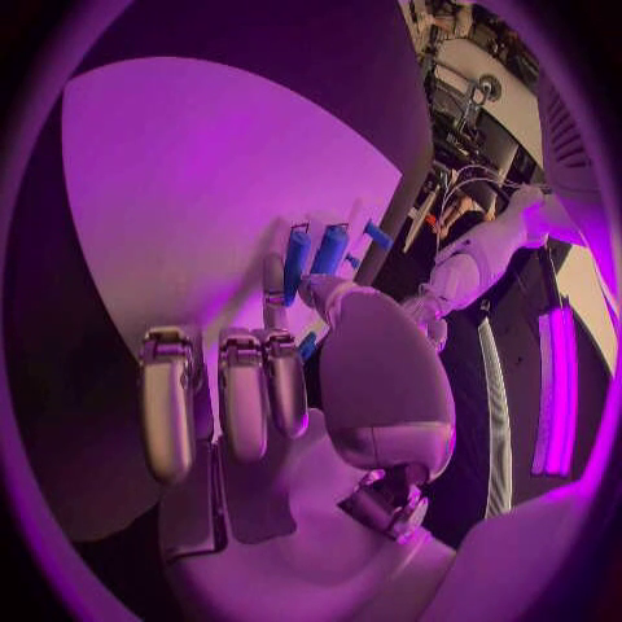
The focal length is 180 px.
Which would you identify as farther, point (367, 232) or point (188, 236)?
point (367, 232)

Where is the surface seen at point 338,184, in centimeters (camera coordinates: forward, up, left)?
(14.3, 9.2, -3.0)

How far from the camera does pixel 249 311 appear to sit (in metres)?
0.149

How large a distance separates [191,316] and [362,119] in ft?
0.597

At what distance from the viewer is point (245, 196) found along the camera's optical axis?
0.086 metres

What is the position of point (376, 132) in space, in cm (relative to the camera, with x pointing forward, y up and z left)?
(13.5, 14.5, -7.2)

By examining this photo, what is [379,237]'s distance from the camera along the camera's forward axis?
0.229 metres

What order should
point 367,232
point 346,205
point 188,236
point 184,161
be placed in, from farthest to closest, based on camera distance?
point 367,232, point 346,205, point 188,236, point 184,161

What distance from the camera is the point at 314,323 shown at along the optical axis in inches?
13.10

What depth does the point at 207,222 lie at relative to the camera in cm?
7.8

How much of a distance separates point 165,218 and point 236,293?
0.232 ft

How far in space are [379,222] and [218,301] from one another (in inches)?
11.77

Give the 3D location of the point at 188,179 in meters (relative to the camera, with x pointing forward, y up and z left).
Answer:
(0.058, 0.046, 0.051)

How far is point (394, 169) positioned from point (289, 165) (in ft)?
0.717

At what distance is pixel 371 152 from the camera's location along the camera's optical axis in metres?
0.149

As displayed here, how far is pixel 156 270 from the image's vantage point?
6.6 centimetres

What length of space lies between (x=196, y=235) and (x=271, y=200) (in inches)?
1.94

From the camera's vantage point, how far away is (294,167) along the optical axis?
9.9 cm

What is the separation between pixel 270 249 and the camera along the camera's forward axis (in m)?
0.127

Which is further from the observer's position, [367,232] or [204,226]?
[367,232]

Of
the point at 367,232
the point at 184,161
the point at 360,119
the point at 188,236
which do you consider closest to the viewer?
the point at 184,161

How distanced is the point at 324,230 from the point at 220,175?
0.086 meters
